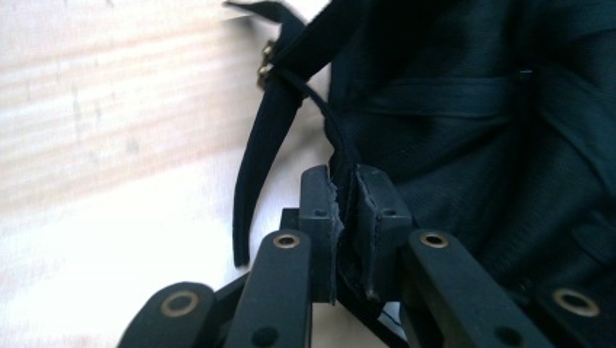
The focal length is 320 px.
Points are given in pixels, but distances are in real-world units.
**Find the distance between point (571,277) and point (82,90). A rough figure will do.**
21 cm

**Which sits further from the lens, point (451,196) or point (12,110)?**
point (12,110)

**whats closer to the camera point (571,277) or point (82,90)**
point (571,277)

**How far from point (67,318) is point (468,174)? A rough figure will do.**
16 cm

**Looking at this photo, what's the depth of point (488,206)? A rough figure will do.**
12 cm

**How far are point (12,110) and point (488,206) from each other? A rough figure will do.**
21 cm

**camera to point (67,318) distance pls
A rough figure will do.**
11 cm

